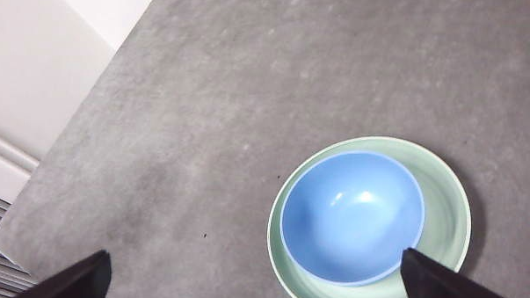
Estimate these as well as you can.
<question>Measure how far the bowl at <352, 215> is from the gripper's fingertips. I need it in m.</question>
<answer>0.315 m in a straight line.</answer>
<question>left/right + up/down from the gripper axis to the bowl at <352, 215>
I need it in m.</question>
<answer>It's 0.102 m to the right and 0.129 m down in the gripper's frame.</answer>
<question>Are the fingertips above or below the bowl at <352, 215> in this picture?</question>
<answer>The fingertips appear below the bowl at <352, 215> in the picture.</answer>
